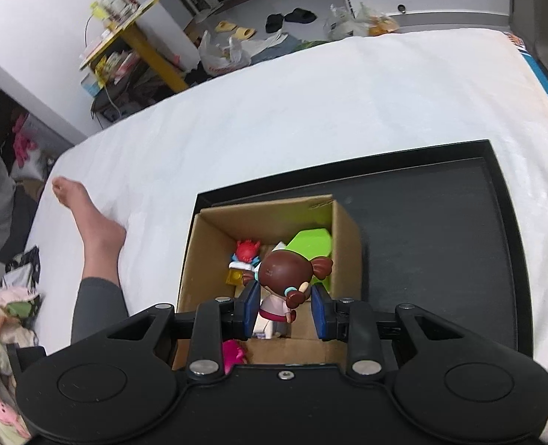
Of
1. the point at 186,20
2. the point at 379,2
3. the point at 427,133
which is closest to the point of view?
the point at 427,133

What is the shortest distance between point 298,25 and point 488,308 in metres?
1.695

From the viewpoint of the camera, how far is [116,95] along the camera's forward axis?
3.857ft

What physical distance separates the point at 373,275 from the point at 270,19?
174.6 centimetres

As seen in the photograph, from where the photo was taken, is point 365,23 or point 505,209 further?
point 365,23

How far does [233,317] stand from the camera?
0.102m

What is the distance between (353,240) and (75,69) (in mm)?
1838

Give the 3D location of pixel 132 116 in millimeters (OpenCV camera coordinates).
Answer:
(-452, -334, 756)

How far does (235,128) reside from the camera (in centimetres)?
48.1

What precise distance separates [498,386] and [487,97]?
0.411 m

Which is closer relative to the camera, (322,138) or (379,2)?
(322,138)

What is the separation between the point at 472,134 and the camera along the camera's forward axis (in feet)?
0.914

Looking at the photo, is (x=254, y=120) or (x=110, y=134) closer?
(x=254, y=120)

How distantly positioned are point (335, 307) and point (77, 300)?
0.501 metres

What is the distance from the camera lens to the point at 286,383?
0.053 metres

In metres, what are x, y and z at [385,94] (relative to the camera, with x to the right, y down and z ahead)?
(0.167, -0.194, 0.364)

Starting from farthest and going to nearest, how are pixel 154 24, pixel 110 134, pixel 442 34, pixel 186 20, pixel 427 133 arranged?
pixel 186 20
pixel 154 24
pixel 110 134
pixel 442 34
pixel 427 133

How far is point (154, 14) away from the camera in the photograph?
119.5cm

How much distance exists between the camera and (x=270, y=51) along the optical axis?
1.311 m

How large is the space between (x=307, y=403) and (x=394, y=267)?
24.7 cm

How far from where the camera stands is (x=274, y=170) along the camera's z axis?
402mm

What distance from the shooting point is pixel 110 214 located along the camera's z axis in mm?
594

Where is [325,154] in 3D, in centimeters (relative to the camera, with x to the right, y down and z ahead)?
(7.0, -9.3, 37.1)
